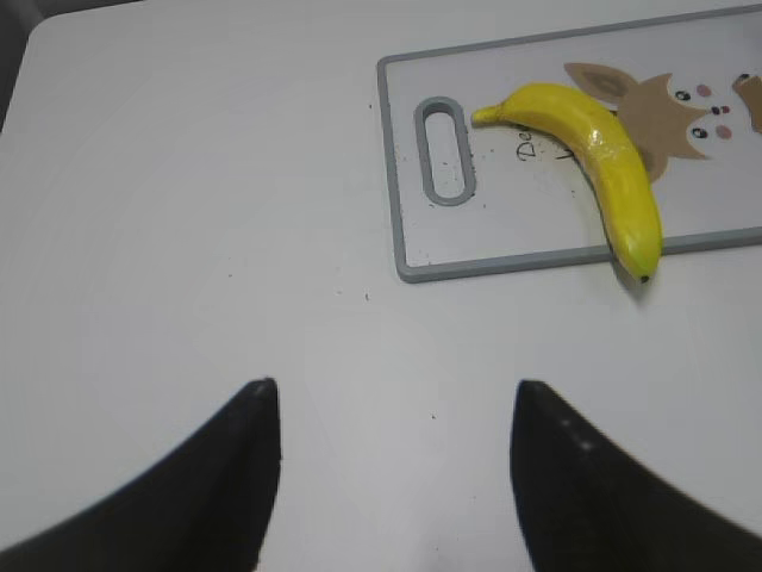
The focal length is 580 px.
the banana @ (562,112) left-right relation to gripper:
right
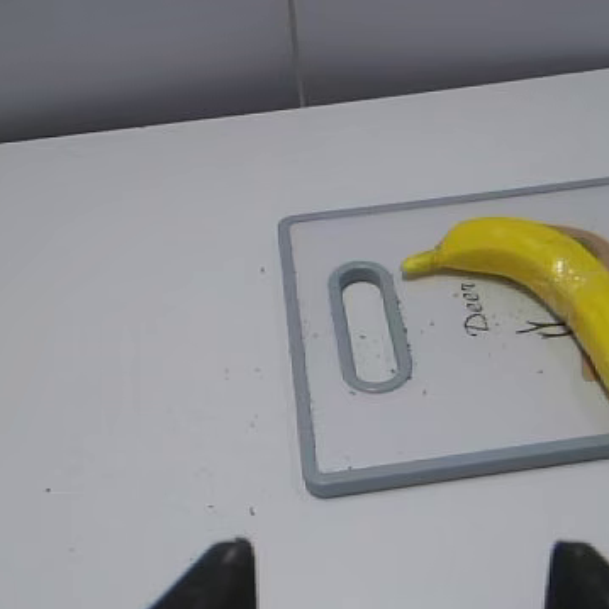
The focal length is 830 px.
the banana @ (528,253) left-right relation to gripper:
right
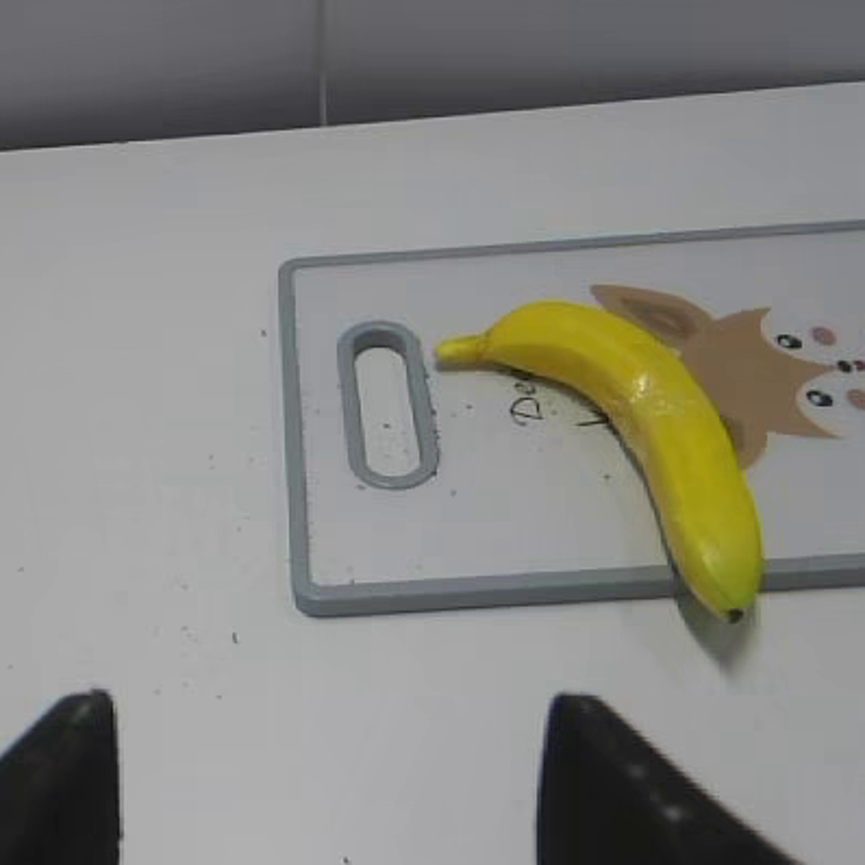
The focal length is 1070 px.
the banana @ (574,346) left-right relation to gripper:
right
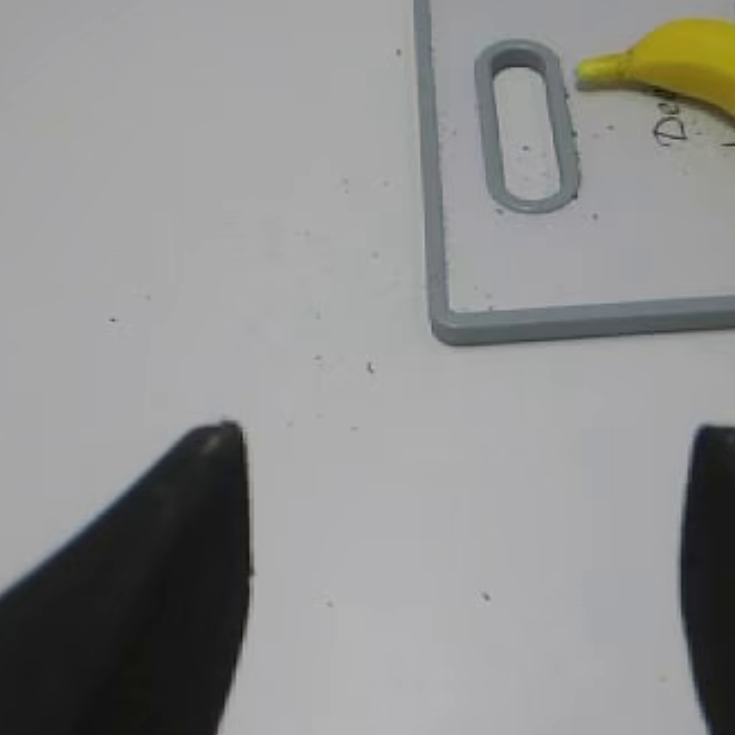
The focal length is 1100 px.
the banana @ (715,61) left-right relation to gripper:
right
